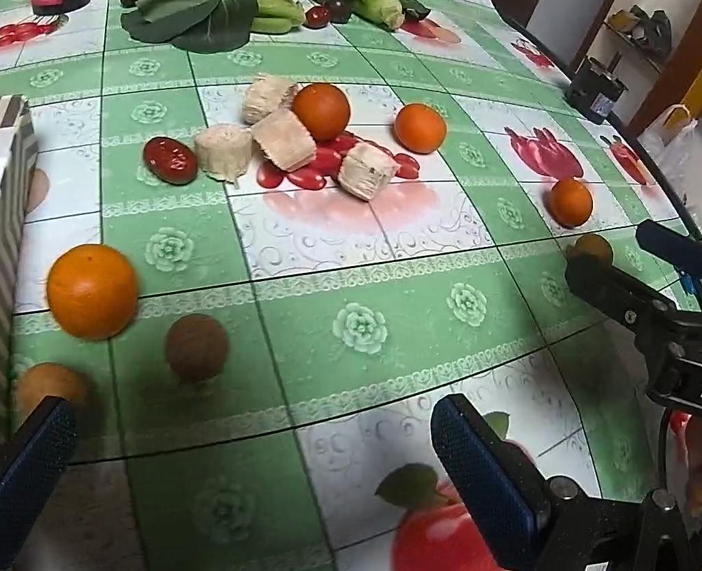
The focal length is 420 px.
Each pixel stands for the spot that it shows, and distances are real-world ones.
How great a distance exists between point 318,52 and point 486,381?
0.252 meters

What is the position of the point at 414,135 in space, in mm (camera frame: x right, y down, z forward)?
(39, -85, 230)

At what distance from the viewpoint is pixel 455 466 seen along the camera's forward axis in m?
0.100

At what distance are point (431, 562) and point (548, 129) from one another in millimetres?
352

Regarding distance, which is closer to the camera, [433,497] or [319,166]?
[433,497]

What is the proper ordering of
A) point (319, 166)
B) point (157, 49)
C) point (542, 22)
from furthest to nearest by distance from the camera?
point (542, 22) > point (157, 49) > point (319, 166)

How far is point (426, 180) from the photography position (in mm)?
233

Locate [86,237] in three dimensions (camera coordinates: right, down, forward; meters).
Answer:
(-0.109, -0.020, 0.149)

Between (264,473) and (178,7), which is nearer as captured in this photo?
(264,473)

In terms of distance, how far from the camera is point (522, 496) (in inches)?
2.83

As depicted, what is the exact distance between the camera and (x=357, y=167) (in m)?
0.190

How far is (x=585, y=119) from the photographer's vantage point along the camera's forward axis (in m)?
0.404

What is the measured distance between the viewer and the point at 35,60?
20.1 cm

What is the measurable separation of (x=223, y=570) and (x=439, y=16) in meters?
0.555

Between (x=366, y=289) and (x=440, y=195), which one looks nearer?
(x=366, y=289)

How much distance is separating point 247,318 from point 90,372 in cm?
6.2

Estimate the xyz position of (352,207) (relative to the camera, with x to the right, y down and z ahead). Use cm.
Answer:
(0.1, -3.8, 20.3)

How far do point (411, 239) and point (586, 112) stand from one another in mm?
363

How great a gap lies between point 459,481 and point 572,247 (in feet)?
0.686

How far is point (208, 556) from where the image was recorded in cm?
10.7

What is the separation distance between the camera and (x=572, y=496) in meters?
0.070

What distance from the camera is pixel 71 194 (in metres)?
0.157

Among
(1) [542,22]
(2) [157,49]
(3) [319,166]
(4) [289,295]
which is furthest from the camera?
(1) [542,22]
